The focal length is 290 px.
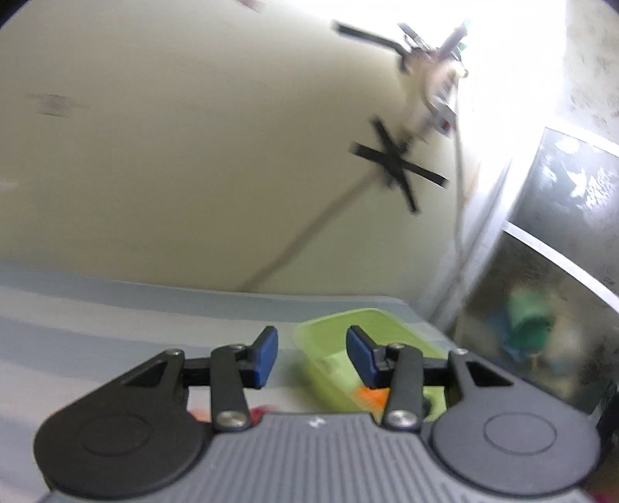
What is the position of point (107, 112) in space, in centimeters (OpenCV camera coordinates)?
(-23.5, -17.3, 22.3)

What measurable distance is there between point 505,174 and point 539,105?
20.7 centimetres

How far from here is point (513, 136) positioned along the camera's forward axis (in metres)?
0.487

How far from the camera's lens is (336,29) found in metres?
0.284

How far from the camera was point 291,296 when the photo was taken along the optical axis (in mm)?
462

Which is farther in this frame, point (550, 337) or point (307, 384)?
point (550, 337)

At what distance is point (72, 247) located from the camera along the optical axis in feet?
0.883

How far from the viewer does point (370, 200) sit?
1.481 ft

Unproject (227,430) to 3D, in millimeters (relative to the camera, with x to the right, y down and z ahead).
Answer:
(-21, 37, 56)

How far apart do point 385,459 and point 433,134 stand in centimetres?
51.3

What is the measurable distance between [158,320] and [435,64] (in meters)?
0.509

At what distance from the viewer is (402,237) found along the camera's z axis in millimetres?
530

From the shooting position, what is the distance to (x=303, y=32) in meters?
0.273

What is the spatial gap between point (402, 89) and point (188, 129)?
31.6cm

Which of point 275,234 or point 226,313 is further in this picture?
point 275,234

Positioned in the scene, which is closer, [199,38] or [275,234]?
[199,38]

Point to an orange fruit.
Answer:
[371,399]

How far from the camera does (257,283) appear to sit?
0.434 m
